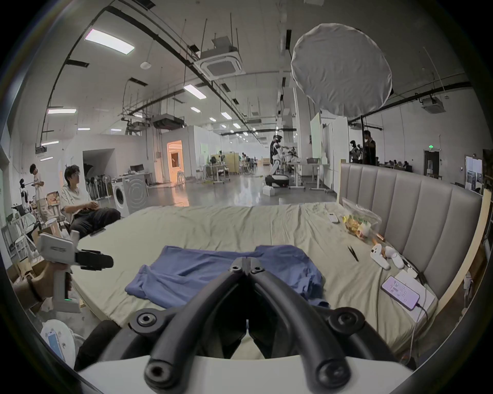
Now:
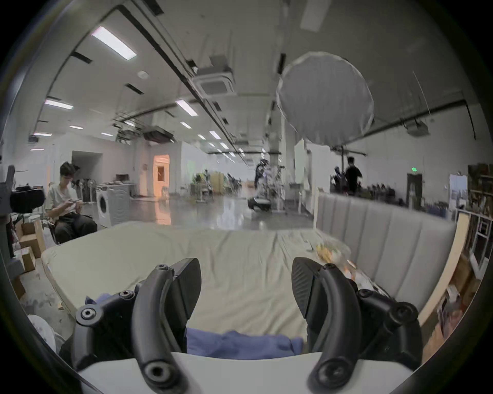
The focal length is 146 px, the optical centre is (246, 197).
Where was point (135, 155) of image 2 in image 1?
[147, 145]
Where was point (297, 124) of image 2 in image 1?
[314, 94]
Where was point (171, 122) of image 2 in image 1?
[180, 109]
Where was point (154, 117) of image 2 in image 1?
[163, 105]
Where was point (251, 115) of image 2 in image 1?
[261, 92]
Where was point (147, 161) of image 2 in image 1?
[160, 149]
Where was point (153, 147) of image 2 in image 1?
[164, 134]
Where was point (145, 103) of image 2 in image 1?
[151, 93]
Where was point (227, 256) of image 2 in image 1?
[252, 232]
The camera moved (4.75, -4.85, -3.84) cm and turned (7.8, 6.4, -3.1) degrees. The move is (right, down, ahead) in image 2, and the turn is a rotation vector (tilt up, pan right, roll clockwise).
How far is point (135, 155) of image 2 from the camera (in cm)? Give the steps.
In image 1: (147, 145)
Lens distortion: too large to triangulate
Depth by eye ≈ 610.4 cm
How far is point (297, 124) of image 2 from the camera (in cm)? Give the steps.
In image 1: (314, 94)
Lens distortion: too large to triangulate
Depth by eye ≈ 118.8 cm
